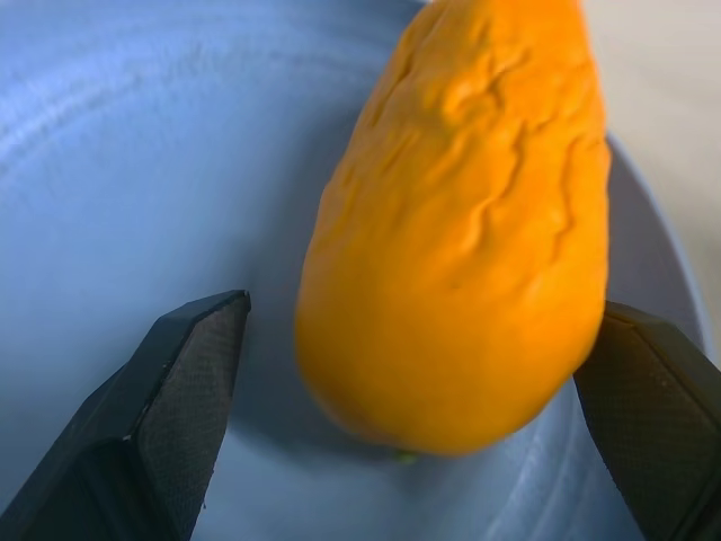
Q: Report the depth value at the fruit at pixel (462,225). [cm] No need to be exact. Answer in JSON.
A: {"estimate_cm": 6}
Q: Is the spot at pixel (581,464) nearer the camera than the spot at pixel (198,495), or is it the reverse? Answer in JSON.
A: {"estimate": "spot at pixel (198,495)"}
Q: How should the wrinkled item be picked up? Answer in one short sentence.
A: Close the jaws gently around its sides so it isn't squashed or dropped.
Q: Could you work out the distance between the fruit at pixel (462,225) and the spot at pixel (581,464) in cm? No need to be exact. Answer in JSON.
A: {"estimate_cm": 7}
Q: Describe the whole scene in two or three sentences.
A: A wrinkled orange object that looks like a fruit or vegetable sits in a blue-grey round dish. Two dark gripper fingers reach in from the lower left and lower right, on either side of it. A pale surface shows beyond the dish at the upper right.
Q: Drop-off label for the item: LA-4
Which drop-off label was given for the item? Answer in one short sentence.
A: The drop-off label is LA-4.
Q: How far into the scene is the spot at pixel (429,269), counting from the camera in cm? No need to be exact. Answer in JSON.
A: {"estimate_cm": 6}
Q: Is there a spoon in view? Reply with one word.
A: No
